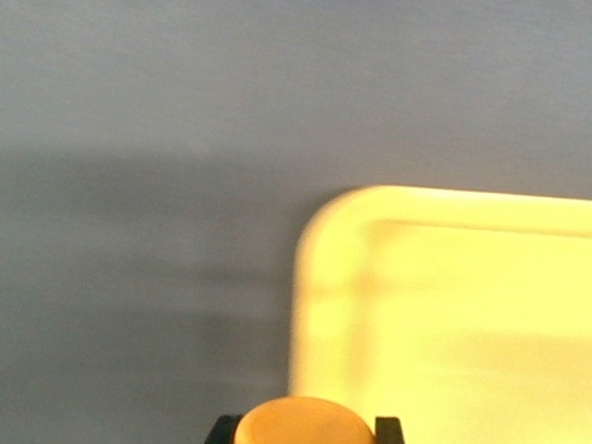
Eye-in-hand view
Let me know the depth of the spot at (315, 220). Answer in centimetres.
26.4 centimetres

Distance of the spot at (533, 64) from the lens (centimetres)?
23.7 centimetres

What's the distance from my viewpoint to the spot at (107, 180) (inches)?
10.6 inches

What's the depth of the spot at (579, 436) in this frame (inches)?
11.0 inches

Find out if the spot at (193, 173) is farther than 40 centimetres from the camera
No

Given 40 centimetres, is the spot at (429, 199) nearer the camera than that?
Yes

